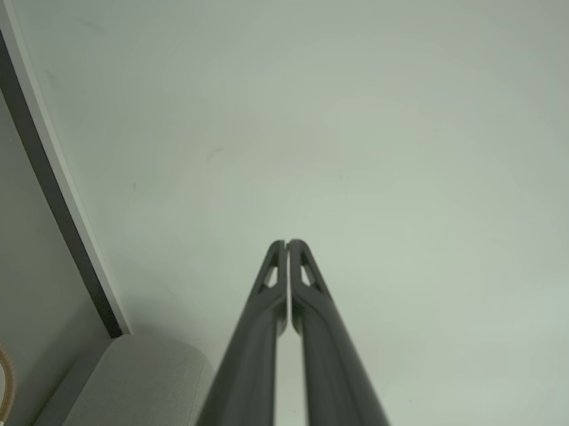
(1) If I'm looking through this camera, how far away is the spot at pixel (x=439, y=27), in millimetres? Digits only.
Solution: 460
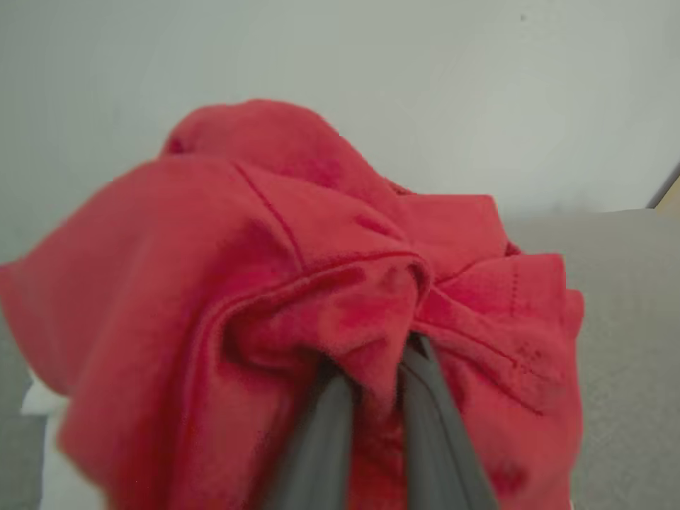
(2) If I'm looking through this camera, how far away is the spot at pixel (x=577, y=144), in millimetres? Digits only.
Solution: 526
